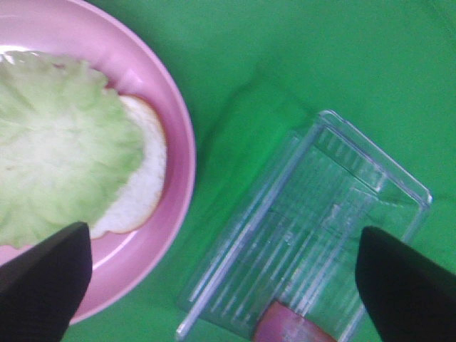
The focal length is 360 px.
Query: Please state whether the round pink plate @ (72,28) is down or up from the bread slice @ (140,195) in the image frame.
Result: Up
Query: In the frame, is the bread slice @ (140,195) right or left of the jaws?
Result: Left
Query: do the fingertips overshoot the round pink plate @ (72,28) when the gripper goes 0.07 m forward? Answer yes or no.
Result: No
